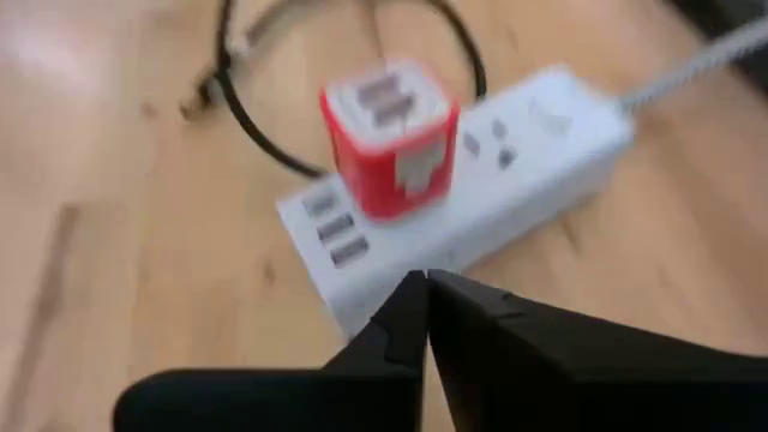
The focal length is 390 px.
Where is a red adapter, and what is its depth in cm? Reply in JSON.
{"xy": [390, 135], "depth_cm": 10.6}
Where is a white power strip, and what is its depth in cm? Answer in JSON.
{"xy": [480, 198], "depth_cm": 13.5}
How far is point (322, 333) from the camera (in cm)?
15.2
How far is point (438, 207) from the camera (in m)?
0.134
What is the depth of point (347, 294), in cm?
12.2
